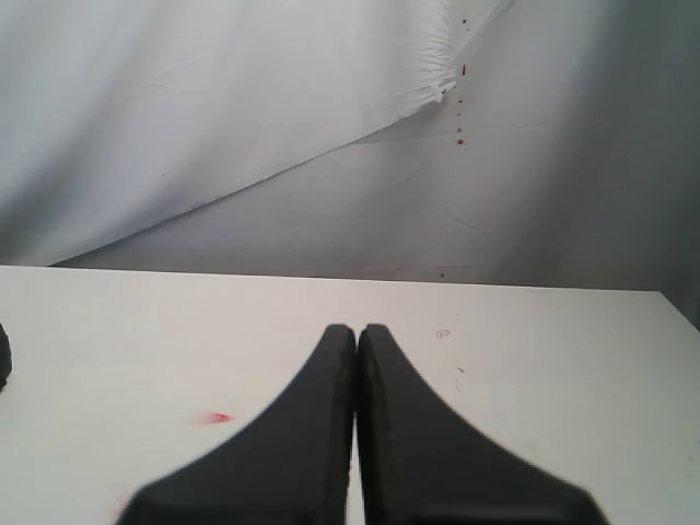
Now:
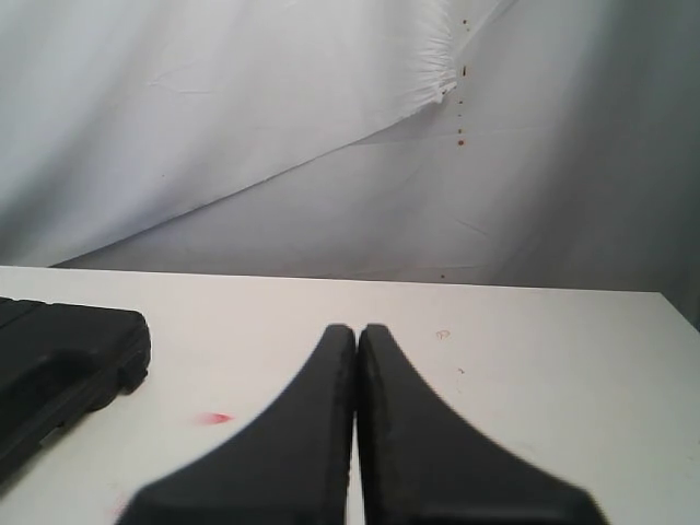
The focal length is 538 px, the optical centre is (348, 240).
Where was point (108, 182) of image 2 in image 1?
[108, 181]
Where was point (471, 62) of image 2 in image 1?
[471, 61]
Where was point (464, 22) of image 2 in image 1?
[463, 22]
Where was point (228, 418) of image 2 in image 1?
[227, 418]
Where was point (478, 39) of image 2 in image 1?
[478, 39]
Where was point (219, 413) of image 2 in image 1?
[219, 413]
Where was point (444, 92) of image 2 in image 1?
[444, 91]
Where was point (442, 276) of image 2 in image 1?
[442, 275]
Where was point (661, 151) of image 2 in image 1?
[661, 150]
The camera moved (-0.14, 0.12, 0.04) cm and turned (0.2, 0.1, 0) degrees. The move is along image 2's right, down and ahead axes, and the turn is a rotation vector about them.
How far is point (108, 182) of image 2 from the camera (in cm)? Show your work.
Match in image 1: (108, 181)
Lens distortion: small
Corrected for the turn = (108, 181) rotated by (-0.2, -0.1, 0) degrees = (107, 183)
Shift in x = 107 - 108 = -1 px, too small to triangulate
Estimated depth ≈ 98.6 cm
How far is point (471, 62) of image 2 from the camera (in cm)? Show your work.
Match in image 1: (471, 61)
Lens distortion: small
Corrected for the turn = (471, 61) rotated by (-0.2, -0.1, 0) degrees = (470, 63)
Shift in x = 470 - 471 = -1 px, too small to triangulate
Estimated depth ≈ 87.4 cm
